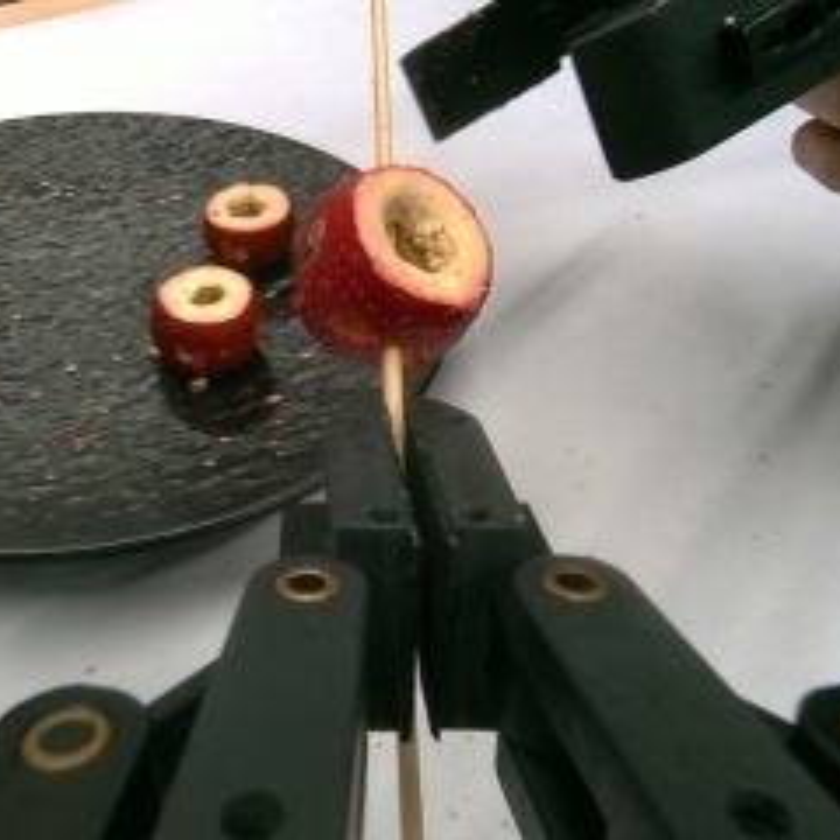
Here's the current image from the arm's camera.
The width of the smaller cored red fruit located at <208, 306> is 0.03 m.
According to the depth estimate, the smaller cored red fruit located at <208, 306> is 0.20 m from the camera.
